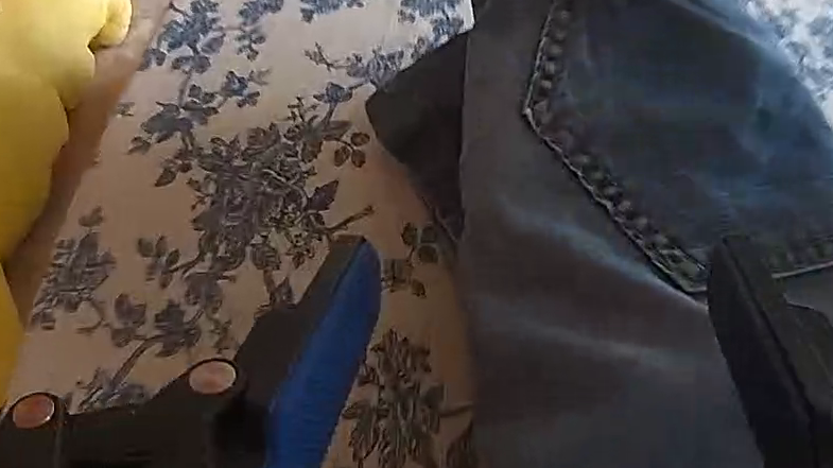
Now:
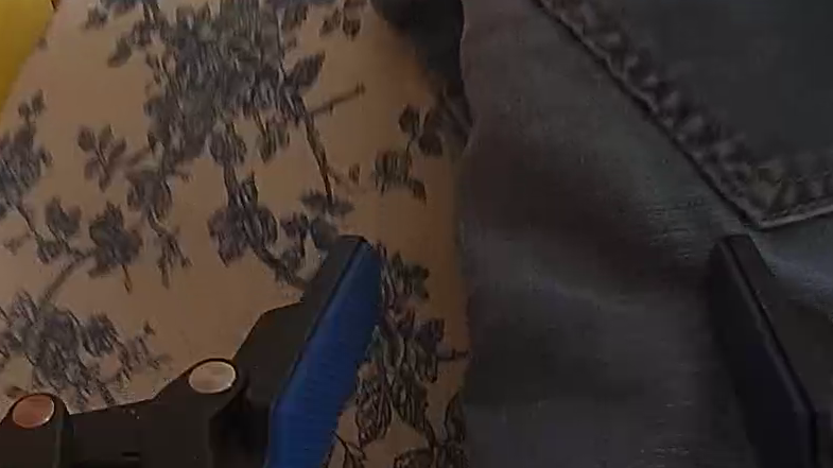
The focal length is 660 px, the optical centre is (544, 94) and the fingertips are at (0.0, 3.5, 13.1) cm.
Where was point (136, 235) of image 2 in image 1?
[195, 325]
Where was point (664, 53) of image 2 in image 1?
[622, 168]
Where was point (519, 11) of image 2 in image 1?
[513, 132]
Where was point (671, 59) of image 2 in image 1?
[627, 173]
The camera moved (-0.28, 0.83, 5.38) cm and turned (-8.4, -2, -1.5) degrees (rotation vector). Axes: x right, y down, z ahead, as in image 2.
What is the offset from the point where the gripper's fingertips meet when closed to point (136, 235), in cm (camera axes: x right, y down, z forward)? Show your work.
Same point in image 1: (195, 325)
Lens distortion: noticeable, but triangulation still works here
Corrected for the turn = (195, 325) rotated by (8.4, 2, 1.5) degrees = (232, 210)
Parallax in x = 232 - 136 = 96 px
Pixels from centre = 232 - 544 = -312 px
Depth = (focal length * move right - pixels from centre * move ahead) / parallax = (660 * (-0.28) - (-312) * 5.38) / 96 = (-184.8 - (-1678.56)) / 96 = 1493.76 / 96 = 15.6 cm
Right of the camera: about -11.4 cm
Down from the camera: about 3.9 cm
Offset = (right, down, depth) - fingertips = (-11.4, 3.9, 15.6) - (0.0, 3.5, 13.1) = (-11.4, 0.4, 2.5) cm
Between the fingers? no
